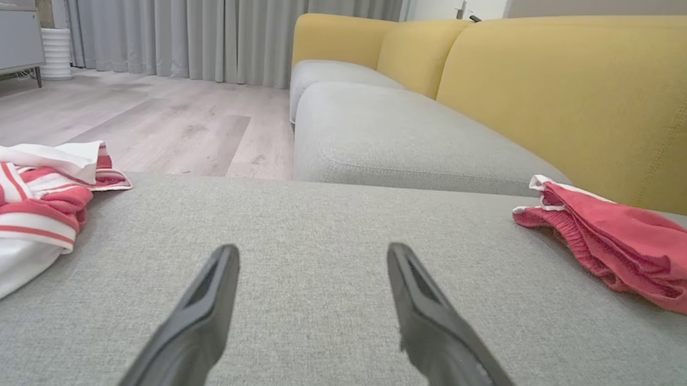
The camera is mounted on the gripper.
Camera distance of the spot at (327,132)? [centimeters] It's about 87.1 cm away.
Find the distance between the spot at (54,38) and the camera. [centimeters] Around 260.7 cm.
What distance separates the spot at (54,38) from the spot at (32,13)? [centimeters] Roughly 36.3 cm in a straight line.
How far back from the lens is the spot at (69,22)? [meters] That's 3.245 m.
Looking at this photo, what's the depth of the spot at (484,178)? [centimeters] Estimated at 74.9 cm.
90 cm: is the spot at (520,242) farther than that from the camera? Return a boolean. False
